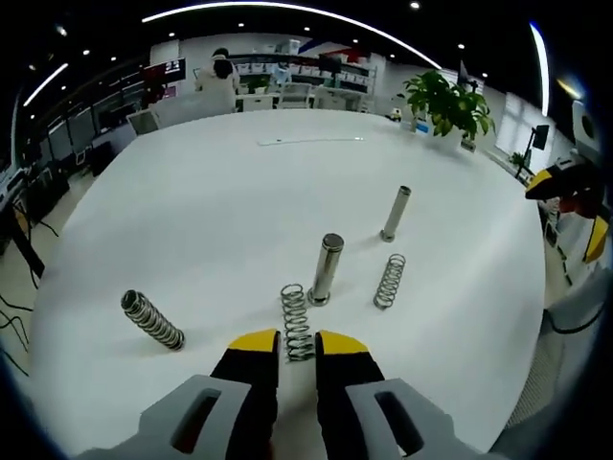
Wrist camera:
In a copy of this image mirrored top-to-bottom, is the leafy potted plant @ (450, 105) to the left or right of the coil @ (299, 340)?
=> right
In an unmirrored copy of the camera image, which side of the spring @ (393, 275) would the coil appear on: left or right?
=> left
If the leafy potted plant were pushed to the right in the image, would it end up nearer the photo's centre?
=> no
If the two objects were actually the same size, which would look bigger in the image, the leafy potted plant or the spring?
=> the spring
